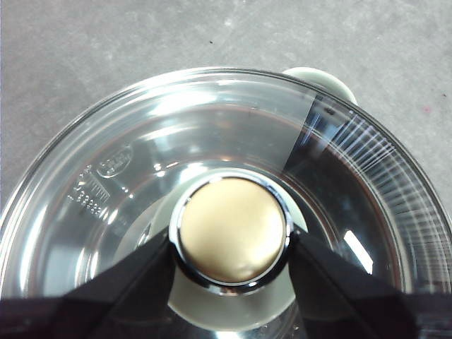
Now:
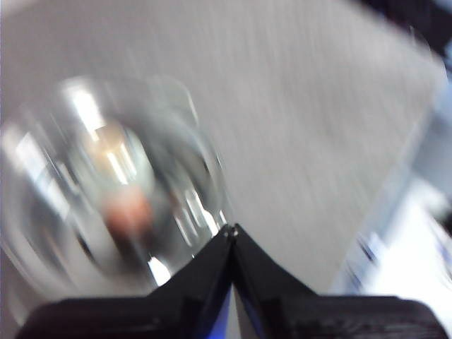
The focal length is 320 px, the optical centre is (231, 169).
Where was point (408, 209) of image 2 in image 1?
out of view
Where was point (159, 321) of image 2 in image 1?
on the gripper
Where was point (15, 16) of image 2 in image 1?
out of view
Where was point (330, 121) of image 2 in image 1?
out of view
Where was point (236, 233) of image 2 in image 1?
on the gripper
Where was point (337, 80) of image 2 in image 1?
out of view
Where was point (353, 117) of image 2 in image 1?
out of view
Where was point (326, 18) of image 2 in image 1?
out of view
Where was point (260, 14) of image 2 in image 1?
out of view
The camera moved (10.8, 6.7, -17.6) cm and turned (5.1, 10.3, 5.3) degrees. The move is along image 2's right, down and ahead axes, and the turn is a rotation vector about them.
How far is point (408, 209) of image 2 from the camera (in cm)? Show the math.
Match in image 1: out of view, so can't triangulate
Estimated depth ~ 55.5 cm
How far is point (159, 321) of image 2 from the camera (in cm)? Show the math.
Match in image 1: it moves with the camera, so can't triangulate
Estimated depth ~ 5.3 cm
